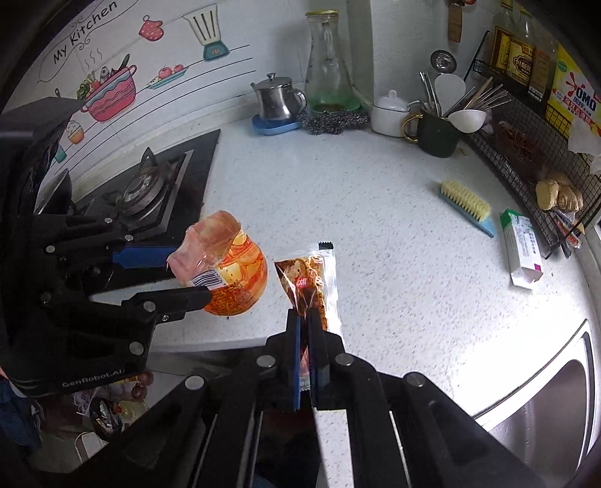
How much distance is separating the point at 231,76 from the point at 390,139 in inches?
16.43

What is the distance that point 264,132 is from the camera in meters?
0.442

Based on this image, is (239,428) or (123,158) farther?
(123,158)

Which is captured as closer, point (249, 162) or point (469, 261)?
point (469, 261)

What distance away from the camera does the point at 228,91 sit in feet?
1.504

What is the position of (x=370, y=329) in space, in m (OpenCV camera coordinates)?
(0.072, 0.078, 0.220)

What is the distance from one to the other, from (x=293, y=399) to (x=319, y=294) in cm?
6.8

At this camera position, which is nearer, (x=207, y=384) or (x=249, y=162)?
(x=207, y=384)

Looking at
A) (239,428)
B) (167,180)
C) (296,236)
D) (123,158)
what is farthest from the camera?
(123,158)

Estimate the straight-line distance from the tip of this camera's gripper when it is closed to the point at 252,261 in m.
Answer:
0.066

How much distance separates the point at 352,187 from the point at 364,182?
0.076ft

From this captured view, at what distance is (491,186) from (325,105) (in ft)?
1.269

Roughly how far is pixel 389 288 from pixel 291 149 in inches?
12.29

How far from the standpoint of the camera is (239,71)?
41.6cm

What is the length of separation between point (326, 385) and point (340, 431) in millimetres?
159

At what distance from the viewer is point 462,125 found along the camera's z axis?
22.8 centimetres

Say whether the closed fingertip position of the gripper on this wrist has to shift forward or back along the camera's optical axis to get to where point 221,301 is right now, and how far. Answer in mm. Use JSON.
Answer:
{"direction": "forward", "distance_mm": 41}

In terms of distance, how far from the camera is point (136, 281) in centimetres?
28.1

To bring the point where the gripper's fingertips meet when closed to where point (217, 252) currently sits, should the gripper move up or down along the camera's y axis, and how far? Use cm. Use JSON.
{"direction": "up", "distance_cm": 3.8}

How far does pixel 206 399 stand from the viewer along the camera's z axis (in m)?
0.060

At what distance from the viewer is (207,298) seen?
0.520 ft

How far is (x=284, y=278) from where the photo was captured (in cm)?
12.8

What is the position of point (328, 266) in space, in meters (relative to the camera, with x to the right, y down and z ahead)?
(0.016, 0.007, 0.130)

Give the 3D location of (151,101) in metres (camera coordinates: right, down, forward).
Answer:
(-0.411, -0.417, 0.417)

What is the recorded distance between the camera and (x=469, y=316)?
20.1 cm

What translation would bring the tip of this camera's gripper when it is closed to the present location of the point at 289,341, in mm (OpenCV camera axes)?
(-6, 1, -37)

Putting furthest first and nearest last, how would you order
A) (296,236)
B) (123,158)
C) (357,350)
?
(123,158), (296,236), (357,350)
